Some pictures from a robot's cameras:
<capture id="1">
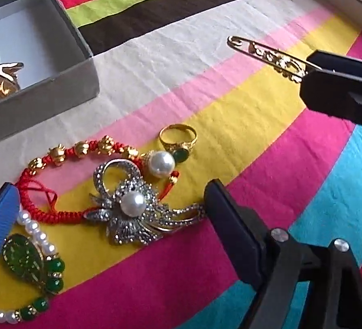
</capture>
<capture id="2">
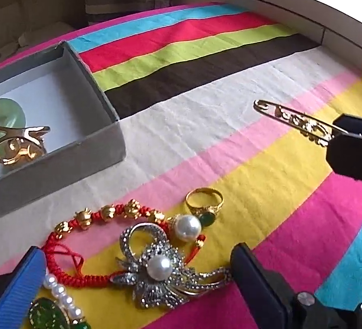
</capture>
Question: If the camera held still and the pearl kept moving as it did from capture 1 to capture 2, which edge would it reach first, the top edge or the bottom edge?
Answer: the bottom edge

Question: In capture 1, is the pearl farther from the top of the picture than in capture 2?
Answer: no

